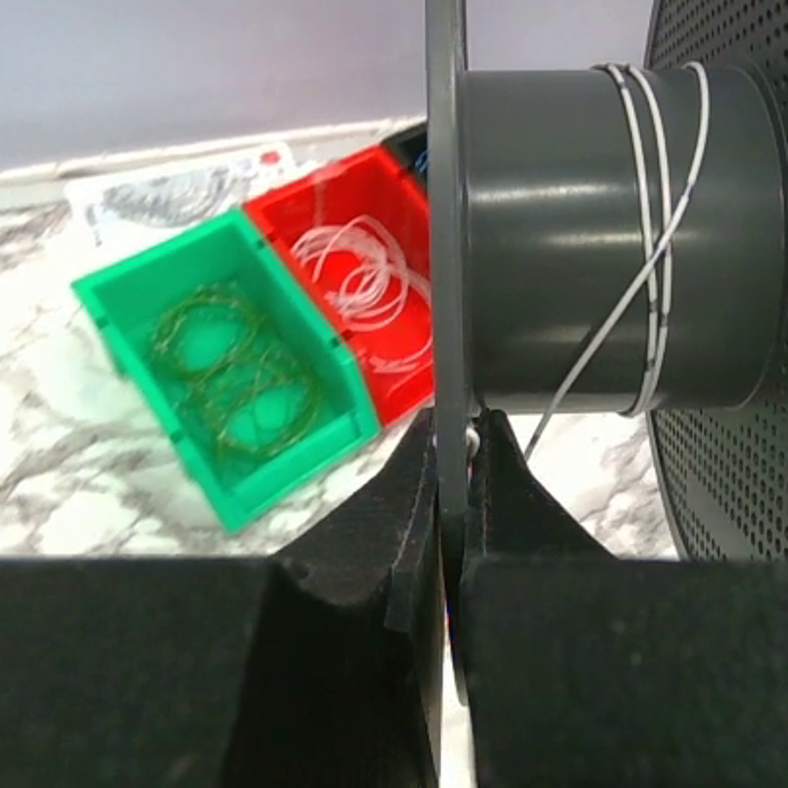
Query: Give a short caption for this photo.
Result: Robot gripper holding a spool near sorting bins
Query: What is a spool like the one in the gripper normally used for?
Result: Winding and storing filament or cord
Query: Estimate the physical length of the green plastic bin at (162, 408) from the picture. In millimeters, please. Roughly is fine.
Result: 182
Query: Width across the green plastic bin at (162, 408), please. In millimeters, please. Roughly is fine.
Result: 120
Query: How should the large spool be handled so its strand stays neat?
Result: Hold it by the rim and keep the strand taut
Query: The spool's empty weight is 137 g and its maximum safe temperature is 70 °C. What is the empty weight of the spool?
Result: 137 g
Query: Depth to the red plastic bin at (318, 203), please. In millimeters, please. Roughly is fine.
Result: 576
